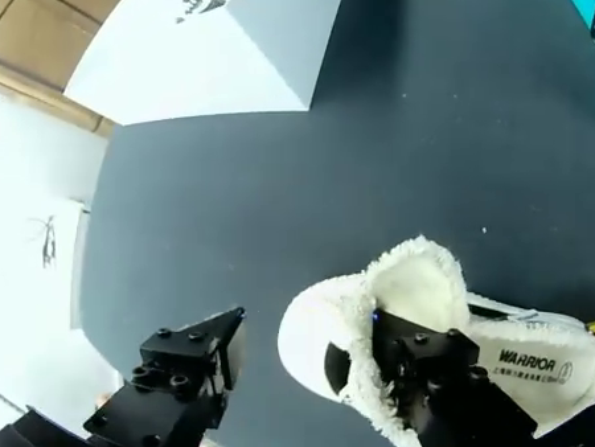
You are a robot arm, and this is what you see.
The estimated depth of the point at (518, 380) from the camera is 0.126 meters.
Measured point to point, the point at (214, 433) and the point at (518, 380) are 0.304 meters apart.
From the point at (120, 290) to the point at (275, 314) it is 0.259 meters.
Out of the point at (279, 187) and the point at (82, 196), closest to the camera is the point at (279, 187).
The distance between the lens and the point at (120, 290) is 0.338 meters.
